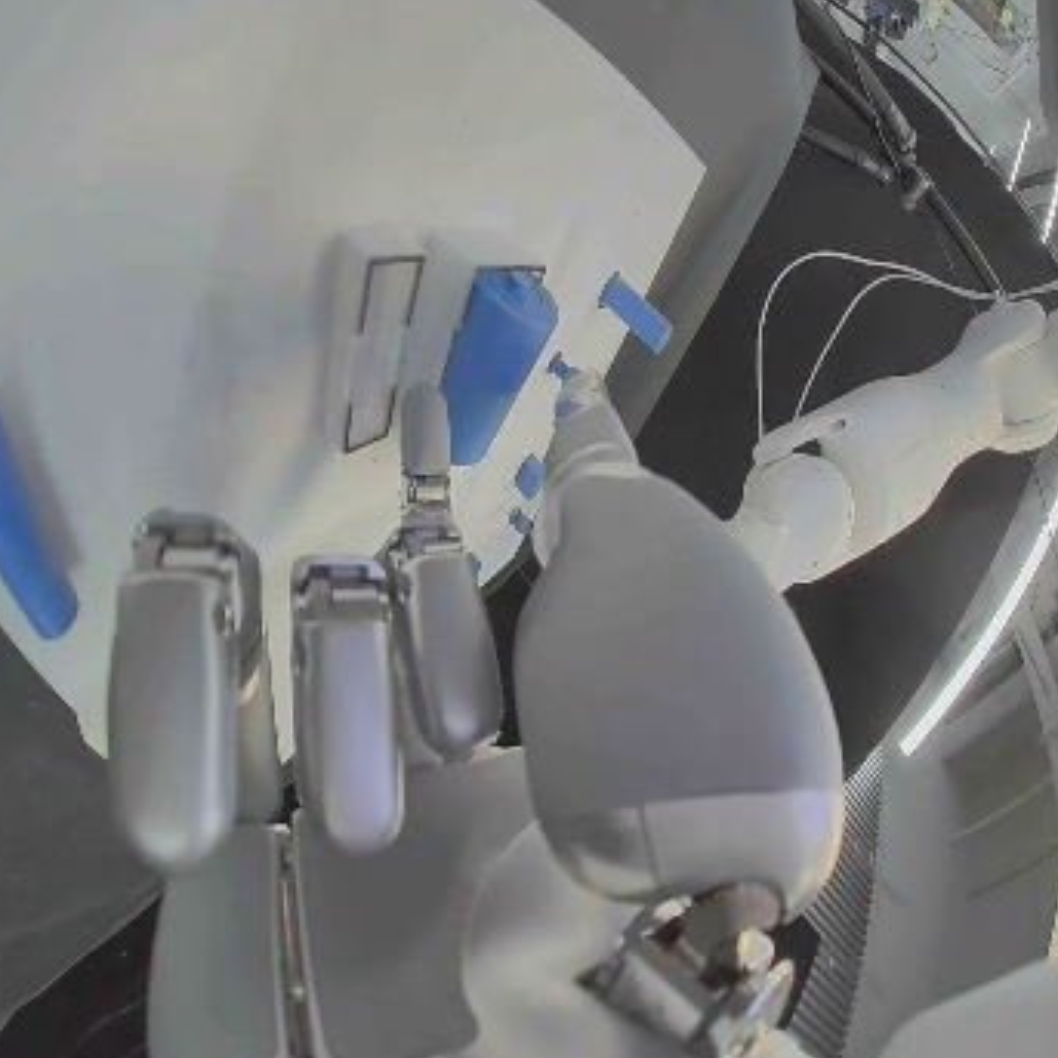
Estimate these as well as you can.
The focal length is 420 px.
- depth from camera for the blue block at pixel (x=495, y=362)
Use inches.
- around 5.3 inches
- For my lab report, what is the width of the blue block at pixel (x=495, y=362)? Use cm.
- around 2.7 centimetres
